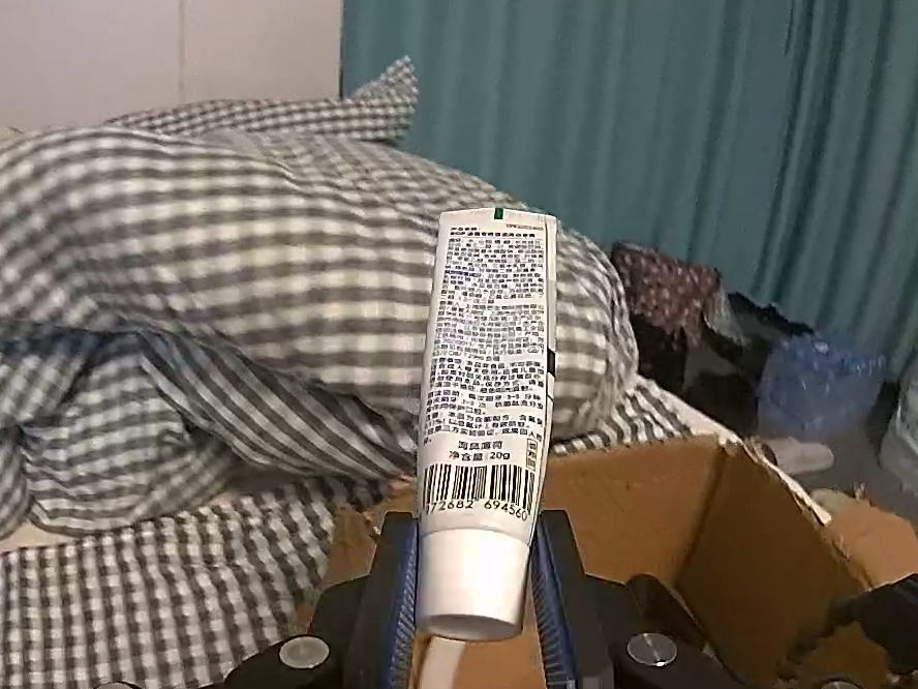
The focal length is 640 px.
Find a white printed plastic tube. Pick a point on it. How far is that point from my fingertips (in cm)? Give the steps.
Where the fingertips would meet: at (471, 537), depth ≈ 13.1 cm
White printed plastic tube: at (489, 387), depth ≈ 13.4 cm
Ahead = object depth − fingertip depth = 13.4 − 13.1 = 0.3 cm
Right of the fingertips ≈ 0.4 cm
Down from the fingertips ≈ -3.1 cm
Total distance = √(ahead² + right² + down²) = √(0.3² + 0.4² + (-3.1)²) = 3.1 cm
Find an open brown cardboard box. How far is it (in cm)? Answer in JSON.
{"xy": [735, 521], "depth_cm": 38.1}
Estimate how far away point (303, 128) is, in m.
0.835
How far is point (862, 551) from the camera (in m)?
0.283
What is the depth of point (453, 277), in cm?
15.3
